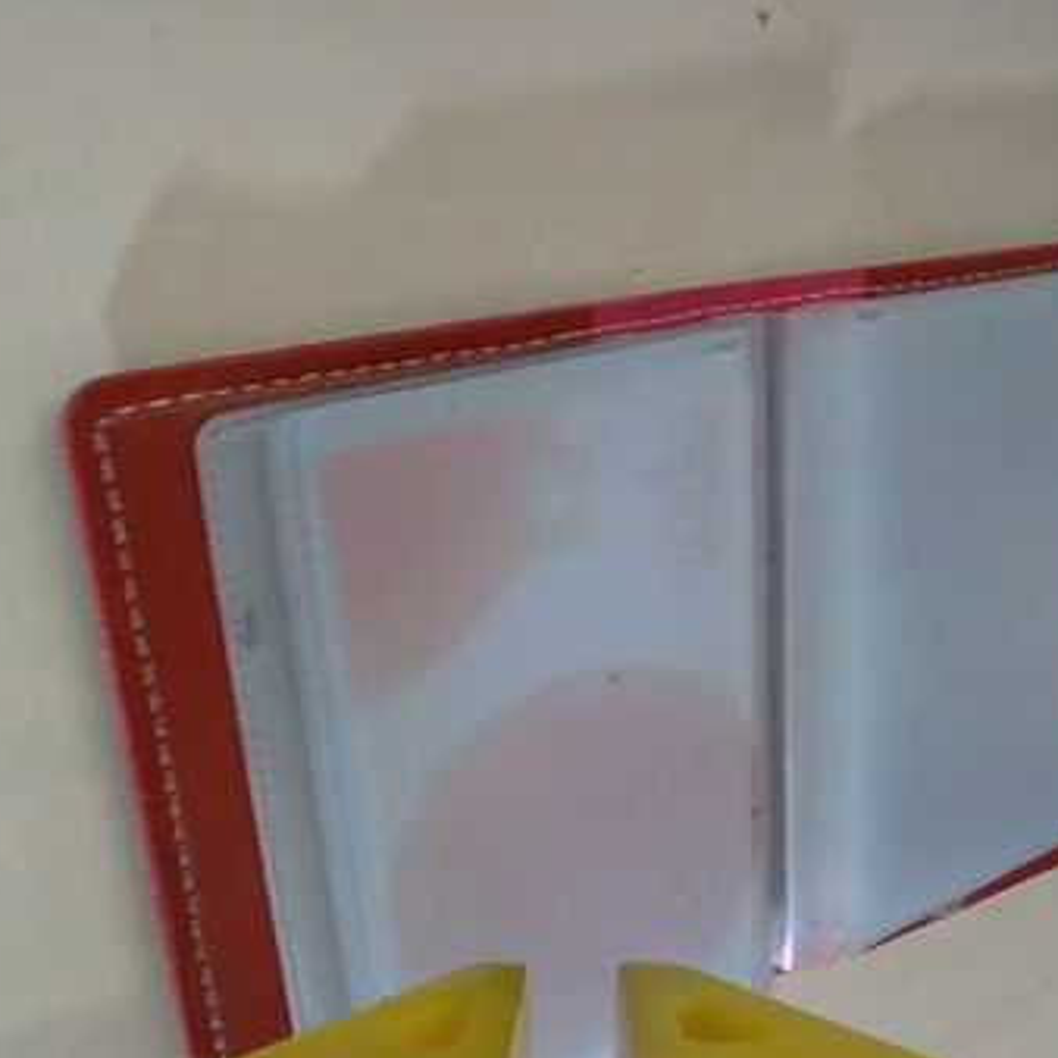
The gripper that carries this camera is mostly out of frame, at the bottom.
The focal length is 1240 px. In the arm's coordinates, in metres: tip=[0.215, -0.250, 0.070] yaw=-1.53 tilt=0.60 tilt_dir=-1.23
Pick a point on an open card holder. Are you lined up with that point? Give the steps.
Open card holder: at (615, 633)
Where the gripper would land if it went straight down: (331, 795)
Gap right in the image ≈ 0.036 m
Gap up in the image ≈ 0.012 m
Image right, in the arm's axes = (cos(yaw), sin(yaw)) = (cos(-1.53), sin(-1.53)) = (0.041, -0.999)
Image up, in the arm's axes = (-sin(yaw), cos(yaw)) = (0.999, 0.041)
Move = gap right × image right + gap up × image up = 0.036 × (0.041, -0.999) + 0.012 × (0.999, 0.041) = (0.013, -0.035) m
Target = tip + move = (0.215, -0.250) + (0.013, -0.035) = (0.228, -0.285) m
Distance to move = √(0.013² + (-0.035)²) = 0.037 m
Lined up (within 0.02 m)? 0.037 ≥ 0.02, so no
